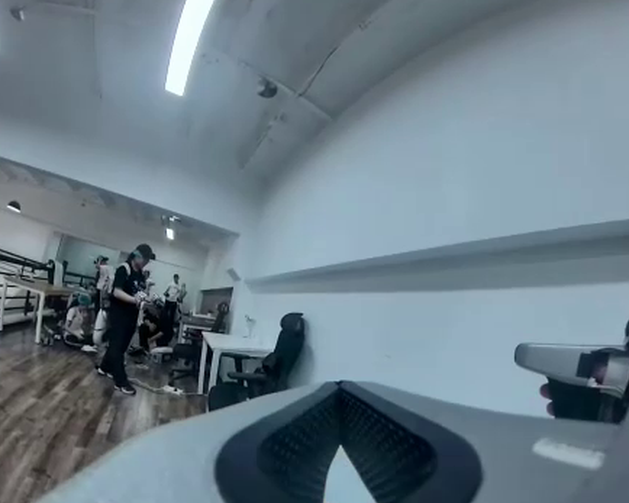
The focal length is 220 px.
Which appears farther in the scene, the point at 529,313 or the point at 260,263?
the point at 260,263

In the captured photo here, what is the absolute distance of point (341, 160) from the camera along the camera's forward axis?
1.73 m

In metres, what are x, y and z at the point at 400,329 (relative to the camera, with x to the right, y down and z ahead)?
(0.442, 0.397, 1.020)

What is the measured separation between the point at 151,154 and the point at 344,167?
9.005 feet

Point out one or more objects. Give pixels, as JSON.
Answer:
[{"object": "person", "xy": [126, 318]}]

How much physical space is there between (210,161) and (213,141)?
32.1 cm

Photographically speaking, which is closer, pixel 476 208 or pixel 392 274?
pixel 476 208

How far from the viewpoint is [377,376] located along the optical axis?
3.387ft

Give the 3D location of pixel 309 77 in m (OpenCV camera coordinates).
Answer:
(-0.063, -1.515, 1.675)

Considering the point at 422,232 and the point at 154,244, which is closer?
the point at 422,232

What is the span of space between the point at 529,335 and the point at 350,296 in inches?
40.30

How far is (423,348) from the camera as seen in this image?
2.894ft

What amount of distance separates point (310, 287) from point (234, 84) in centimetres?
225.4

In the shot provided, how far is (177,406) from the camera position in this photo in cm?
167.3

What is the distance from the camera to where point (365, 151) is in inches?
58.64

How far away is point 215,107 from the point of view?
2325mm

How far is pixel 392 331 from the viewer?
106.0cm

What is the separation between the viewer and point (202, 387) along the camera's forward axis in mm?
2083
